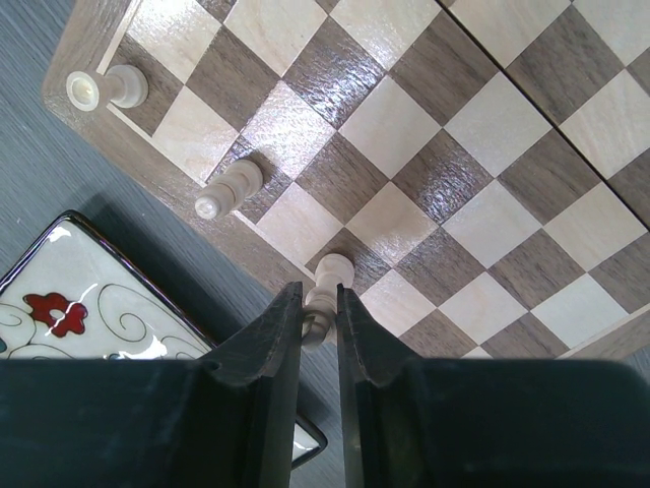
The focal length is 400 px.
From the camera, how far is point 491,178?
16.4 cm or so.

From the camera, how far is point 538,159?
15.7 cm or so.

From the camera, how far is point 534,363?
3.4 cm or so.

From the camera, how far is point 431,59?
14.9 cm or so.

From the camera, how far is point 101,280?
23.2 cm or so.

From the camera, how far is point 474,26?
14.2 cm or so.

